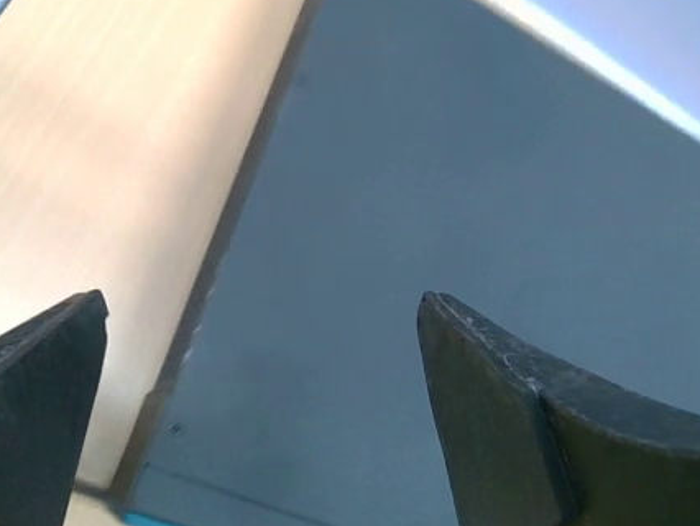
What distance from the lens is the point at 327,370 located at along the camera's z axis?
10.13 inches

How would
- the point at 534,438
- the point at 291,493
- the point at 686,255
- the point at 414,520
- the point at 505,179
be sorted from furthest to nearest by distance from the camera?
the point at 686,255, the point at 505,179, the point at 414,520, the point at 291,493, the point at 534,438

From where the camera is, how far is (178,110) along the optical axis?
29.6 cm

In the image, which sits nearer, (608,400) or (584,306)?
(608,400)

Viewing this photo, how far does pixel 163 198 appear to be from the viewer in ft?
0.928

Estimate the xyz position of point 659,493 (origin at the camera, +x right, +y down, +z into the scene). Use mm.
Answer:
(26, 20, 59)

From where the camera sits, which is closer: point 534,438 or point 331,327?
point 534,438

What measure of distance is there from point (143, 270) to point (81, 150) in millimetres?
60

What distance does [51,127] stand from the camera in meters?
0.266

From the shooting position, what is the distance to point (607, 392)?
3.61 inches

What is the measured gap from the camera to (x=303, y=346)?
0.255 metres

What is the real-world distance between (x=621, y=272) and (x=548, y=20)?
0.185 m

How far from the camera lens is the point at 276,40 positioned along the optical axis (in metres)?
0.329

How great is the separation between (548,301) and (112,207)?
0.206m

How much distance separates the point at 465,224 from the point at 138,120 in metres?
0.159

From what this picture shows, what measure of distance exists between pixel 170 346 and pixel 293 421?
0.065m

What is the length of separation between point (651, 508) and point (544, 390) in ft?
0.101

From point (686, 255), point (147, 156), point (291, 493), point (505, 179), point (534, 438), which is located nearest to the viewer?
point (534, 438)

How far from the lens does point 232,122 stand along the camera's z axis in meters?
0.307

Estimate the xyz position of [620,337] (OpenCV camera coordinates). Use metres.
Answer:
(0.133, 0.037, 0.332)

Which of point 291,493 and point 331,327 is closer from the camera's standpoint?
point 291,493

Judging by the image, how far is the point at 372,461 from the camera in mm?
258

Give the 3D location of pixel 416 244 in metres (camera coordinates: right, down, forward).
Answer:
(0.029, -0.009, 0.290)
